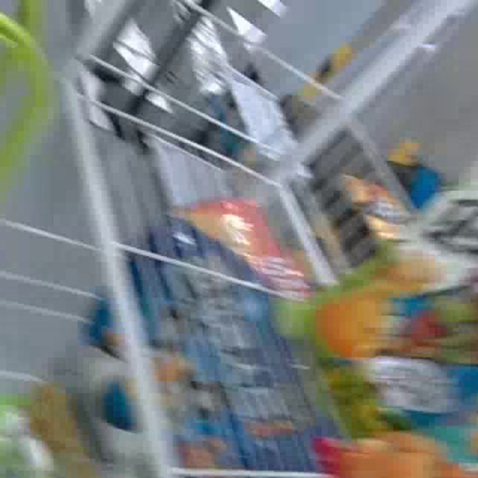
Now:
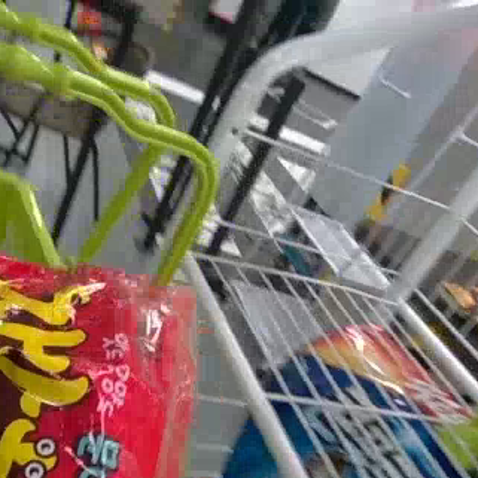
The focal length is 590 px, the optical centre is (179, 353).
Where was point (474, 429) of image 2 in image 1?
[309, 307]
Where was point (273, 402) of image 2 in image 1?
[142, 257]
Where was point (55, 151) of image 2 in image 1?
out of view
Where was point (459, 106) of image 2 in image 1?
out of view
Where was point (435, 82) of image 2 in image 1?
out of view
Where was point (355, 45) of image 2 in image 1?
out of view
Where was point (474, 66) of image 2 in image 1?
out of view
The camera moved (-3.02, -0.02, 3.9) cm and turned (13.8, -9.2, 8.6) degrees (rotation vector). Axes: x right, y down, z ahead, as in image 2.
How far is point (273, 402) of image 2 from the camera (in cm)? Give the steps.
Match in image 1: (142, 257)
Lens distortion: small
With the camera's turn undone = (142, 257) rotated by (-13.8, 9.2, -8.6) degrees = (234, 399)
Disparity in x = 234 − 273 = -39 px
Pixels from centre = 234 − 179 = 55 px
Depth = (focal length × move right − pixels from centre × move ahead) ÷ disparity = (590 × (-3.02) − 55 × 3.9) ÷ (-39) = (-1781.8 − 214.5) ÷ (-39) = -1996.3 ÷ (-39) = 51.2 cm
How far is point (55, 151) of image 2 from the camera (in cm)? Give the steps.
Match in image 1: out of view, so can't triangulate
Estimated depth ≈ 259.3 cm
